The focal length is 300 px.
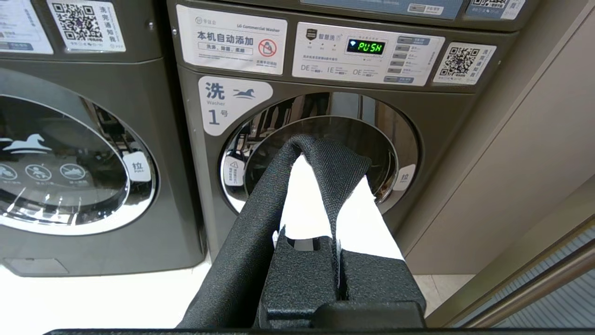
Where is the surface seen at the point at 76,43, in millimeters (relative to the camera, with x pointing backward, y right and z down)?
(-538, -398, -222)

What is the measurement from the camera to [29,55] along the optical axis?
538 mm

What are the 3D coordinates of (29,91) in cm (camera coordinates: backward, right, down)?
(-59.5, -53.0, -15.0)

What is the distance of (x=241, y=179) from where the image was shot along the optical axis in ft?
2.612

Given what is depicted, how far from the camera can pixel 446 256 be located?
1191mm

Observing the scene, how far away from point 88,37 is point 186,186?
45.0 cm

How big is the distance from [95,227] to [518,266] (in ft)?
3.498

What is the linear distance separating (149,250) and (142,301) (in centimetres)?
20.8

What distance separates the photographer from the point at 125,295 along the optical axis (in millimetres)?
1090

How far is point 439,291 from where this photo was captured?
1.262m

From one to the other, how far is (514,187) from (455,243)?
0.318 meters

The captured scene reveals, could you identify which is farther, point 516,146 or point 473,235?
point 473,235

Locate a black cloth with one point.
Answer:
(250, 232)

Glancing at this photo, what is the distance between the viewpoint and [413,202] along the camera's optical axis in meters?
0.974

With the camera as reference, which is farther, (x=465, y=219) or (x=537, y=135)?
(x=465, y=219)

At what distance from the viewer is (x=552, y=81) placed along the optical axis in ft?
2.120

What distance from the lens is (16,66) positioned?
0.550 meters
